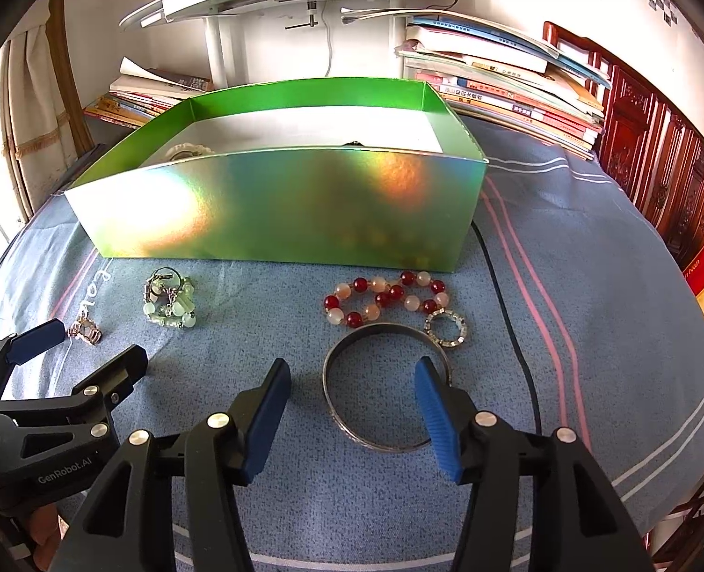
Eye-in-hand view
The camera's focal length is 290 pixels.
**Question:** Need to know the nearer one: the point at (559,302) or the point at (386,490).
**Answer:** point at (386,490)

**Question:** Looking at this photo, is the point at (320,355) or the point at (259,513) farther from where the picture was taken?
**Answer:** point at (320,355)

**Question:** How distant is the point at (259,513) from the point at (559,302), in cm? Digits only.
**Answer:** 19.6

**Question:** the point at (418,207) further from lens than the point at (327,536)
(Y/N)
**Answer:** Y

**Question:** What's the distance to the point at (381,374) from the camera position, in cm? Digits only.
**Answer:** 12.6

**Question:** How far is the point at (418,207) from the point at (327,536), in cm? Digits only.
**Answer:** 14.7

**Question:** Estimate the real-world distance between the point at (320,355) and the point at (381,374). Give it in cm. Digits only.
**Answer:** 3.0

